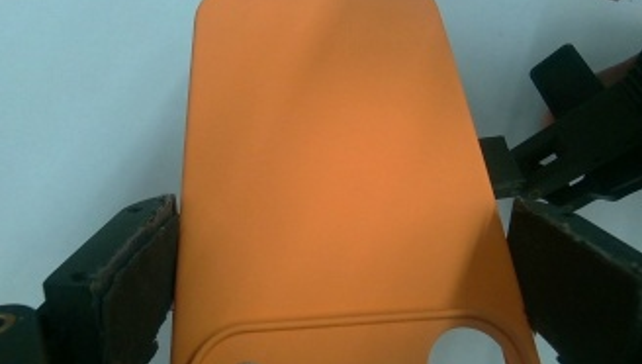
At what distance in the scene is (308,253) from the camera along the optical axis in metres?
0.088

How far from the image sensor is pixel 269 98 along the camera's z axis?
0.107m

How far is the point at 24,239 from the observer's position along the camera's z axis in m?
0.191

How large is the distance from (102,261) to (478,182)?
0.078m

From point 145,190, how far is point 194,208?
0.432 feet

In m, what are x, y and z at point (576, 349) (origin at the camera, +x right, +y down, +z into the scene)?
(0.045, 0.030, 0.076)

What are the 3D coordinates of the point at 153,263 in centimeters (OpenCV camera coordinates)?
(-3.1, 1.5, 7.8)

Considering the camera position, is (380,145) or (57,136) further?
(57,136)

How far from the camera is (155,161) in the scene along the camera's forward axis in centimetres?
21.6

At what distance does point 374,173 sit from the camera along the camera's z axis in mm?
97

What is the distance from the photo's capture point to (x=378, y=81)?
112mm

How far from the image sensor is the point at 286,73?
11.3 cm

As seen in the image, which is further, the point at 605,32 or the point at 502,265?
the point at 605,32

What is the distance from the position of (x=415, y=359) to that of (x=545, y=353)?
0.514ft

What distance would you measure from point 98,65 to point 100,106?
0.091 ft

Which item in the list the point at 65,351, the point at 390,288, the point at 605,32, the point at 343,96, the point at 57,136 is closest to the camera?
the point at 65,351

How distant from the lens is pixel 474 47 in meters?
0.277

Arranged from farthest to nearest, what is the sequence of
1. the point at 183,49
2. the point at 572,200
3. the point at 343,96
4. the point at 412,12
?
the point at 183,49, the point at 572,200, the point at 412,12, the point at 343,96

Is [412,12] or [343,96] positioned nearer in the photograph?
[343,96]

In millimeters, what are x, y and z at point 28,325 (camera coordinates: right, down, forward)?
(-42, 21, 59)

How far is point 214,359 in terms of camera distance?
0.255 ft

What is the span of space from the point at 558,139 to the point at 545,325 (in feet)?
0.294

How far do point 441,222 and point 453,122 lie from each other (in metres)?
0.027
